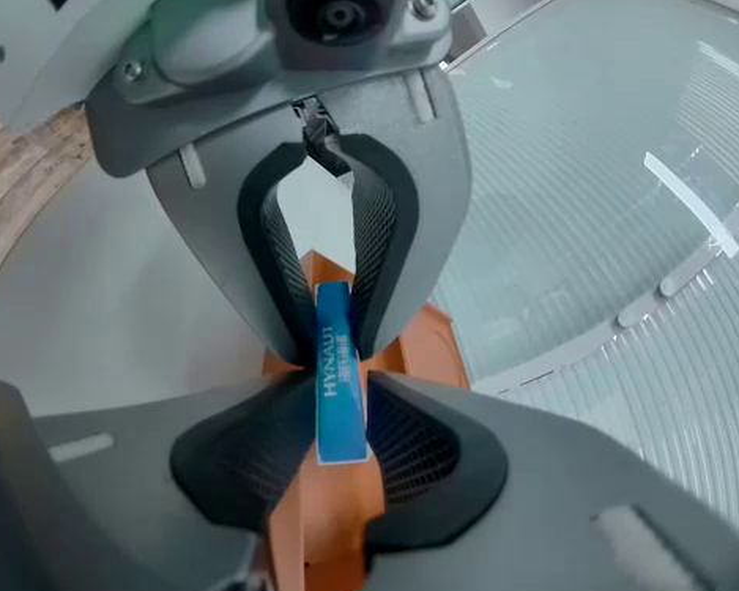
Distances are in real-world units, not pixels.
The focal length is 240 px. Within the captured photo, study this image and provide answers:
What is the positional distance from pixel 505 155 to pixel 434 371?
1.934 feet

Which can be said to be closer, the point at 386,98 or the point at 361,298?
the point at 386,98

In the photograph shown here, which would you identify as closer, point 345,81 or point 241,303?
point 345,81

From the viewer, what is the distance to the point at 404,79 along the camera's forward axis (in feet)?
0.182

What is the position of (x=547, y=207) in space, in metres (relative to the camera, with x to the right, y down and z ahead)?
(0.391, -0.175, 0.438)

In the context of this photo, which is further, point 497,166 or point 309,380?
point 497,166

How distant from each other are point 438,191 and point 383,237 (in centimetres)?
2.8

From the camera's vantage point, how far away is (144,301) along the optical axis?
12.6cm

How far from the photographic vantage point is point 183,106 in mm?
41

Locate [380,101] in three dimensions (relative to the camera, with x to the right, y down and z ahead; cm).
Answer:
(0.5, -5.9, 5.9)

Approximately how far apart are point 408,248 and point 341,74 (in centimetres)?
6.2

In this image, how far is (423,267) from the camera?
0.095m

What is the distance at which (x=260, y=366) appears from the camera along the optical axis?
0.177m

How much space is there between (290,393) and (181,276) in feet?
0.508

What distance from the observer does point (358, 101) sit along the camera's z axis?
0.057 metres

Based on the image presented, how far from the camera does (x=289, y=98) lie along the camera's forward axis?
1.99 inches

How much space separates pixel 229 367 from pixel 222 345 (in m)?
0.018

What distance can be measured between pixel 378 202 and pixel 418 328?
0.188m

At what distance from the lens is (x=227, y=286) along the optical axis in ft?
0.265

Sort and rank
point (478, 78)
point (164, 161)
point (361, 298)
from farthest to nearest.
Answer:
point (478, 78) → point (361, 298) → point (164, 161)

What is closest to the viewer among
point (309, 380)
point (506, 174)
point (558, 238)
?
point (309, 380)

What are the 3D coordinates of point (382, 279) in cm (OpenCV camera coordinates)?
(0.5, -0.6, 9.6)

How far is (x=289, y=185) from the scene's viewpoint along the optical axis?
306mm
